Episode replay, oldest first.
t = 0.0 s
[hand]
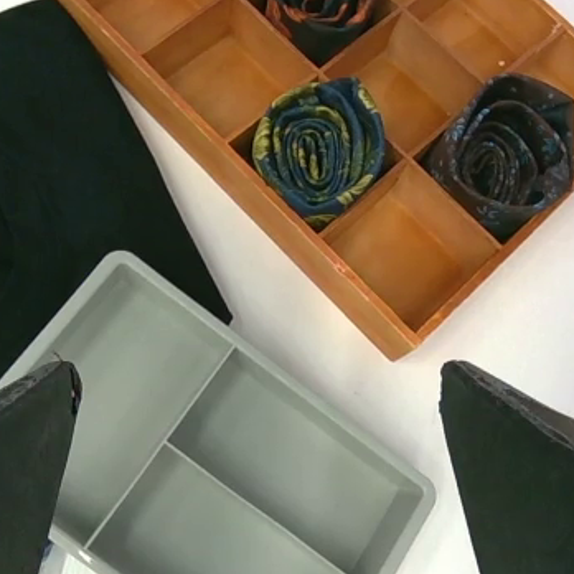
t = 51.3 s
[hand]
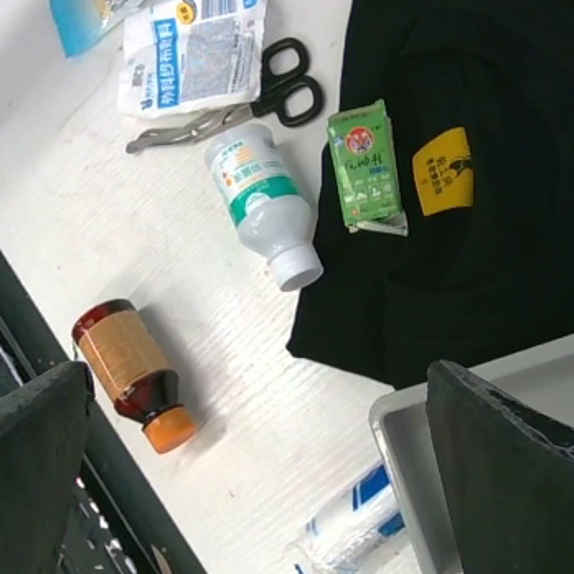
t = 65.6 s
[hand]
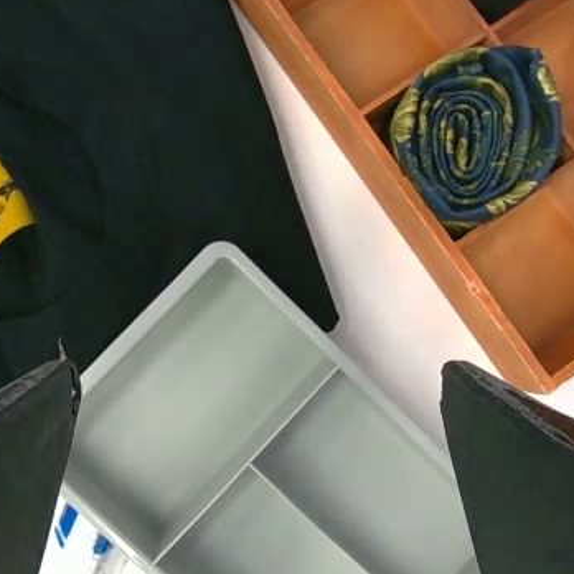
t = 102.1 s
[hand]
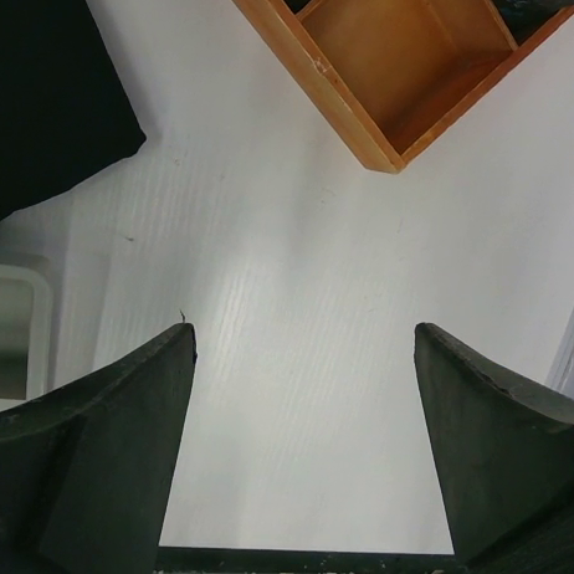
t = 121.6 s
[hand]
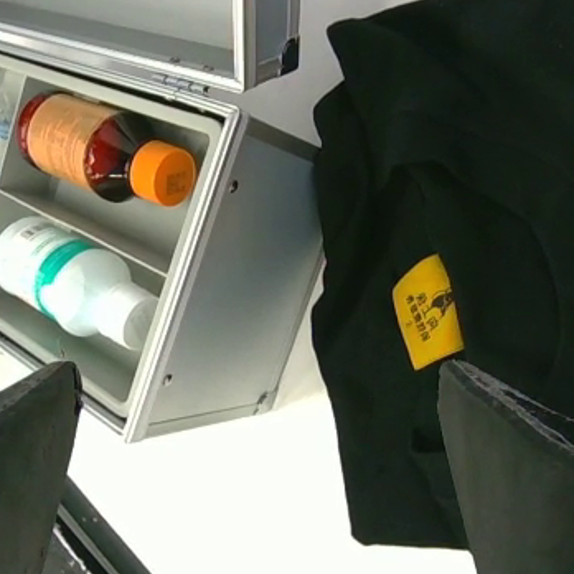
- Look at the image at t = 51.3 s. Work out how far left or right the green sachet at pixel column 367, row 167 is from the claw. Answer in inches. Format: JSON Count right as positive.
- {"right_in": 2.3}
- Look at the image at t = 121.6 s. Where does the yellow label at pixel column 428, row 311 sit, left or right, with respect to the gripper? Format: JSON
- {"result": "right"}
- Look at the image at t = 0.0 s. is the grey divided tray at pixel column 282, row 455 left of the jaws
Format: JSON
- {"result": false}
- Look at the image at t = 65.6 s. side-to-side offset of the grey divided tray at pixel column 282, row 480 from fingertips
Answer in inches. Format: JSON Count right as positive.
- {"right_in": 0.5}
